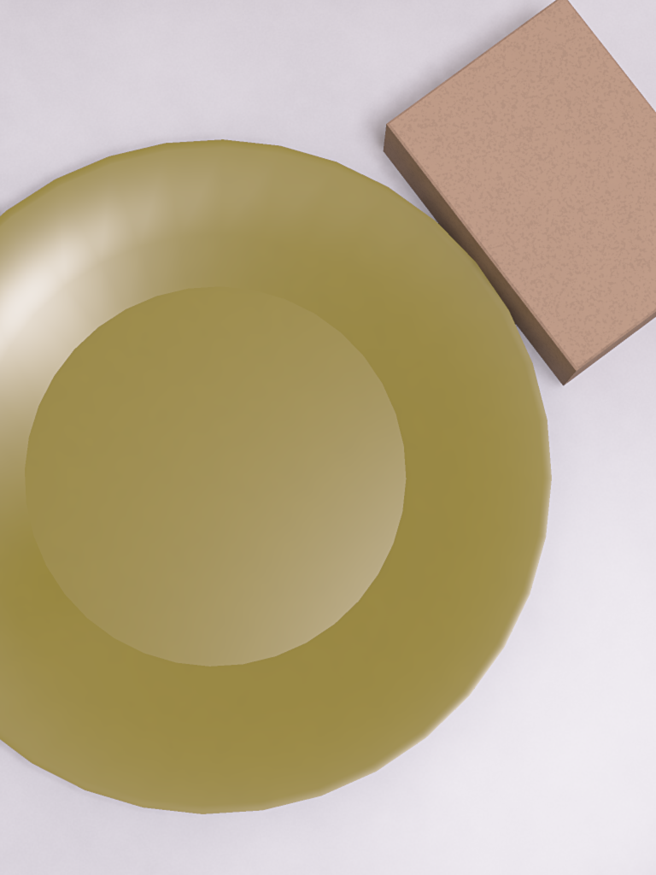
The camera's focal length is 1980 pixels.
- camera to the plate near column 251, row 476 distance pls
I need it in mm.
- 711 mm
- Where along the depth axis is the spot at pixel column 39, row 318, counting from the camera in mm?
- 712 mm
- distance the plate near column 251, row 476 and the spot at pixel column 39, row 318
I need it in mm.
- 95 mm
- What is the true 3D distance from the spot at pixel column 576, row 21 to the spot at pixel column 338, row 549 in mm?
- 205 mm
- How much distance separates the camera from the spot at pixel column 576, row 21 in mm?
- 694 mm
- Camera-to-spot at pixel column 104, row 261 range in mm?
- 714 mm
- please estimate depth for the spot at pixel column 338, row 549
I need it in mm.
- 708 mm
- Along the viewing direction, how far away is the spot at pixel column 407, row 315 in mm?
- 711 mm
